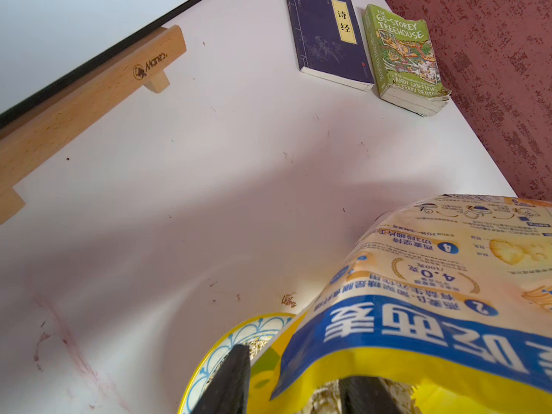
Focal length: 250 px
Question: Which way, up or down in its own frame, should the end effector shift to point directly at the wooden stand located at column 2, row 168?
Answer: up

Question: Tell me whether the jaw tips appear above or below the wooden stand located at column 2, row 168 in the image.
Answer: below

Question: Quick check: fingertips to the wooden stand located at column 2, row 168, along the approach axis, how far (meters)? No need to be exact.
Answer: 0.07

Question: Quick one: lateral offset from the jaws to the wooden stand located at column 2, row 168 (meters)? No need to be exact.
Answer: 0.16 to the left

